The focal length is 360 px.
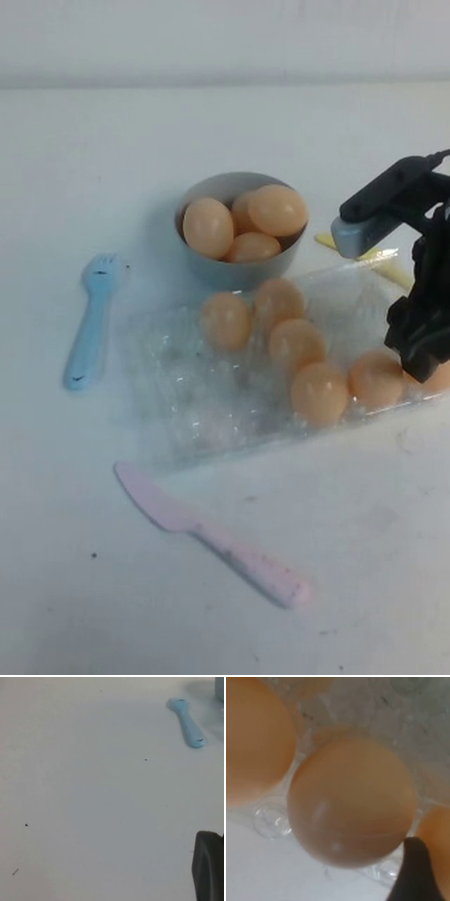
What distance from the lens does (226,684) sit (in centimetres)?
11.2

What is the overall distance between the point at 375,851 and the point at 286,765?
43 mm

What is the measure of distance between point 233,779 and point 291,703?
4.8 cm

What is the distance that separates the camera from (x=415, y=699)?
0.14 meters

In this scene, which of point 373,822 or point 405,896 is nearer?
point 405,896

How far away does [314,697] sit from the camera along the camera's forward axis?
14.6 centimetres

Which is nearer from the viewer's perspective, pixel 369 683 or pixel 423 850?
pixel 423 850

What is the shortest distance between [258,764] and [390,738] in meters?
0.06

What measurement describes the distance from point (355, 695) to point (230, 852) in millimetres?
94

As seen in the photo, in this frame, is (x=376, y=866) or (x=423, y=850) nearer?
(x=423, y=850)

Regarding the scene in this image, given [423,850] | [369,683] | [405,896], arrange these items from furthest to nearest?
[369,683]
[423,850]
[405,896]

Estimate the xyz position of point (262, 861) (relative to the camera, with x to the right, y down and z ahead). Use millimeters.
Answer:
(-36, 35, 173)

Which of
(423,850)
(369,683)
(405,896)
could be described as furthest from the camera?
(369,683)

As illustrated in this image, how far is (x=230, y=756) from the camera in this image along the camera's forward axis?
0.11 meters

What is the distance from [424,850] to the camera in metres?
0.10

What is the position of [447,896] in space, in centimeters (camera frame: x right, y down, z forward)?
(2.4, 2.3, 7.6)

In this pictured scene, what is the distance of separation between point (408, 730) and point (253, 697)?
0.07m

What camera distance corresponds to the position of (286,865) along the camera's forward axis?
0.17 metres

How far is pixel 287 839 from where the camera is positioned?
0.17 meters

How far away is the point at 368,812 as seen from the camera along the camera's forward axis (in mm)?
111

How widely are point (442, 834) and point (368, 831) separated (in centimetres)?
2.9

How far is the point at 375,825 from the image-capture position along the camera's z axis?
11.2 cm

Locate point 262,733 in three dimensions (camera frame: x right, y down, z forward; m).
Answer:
(-0.023, -0.017, 0.114)
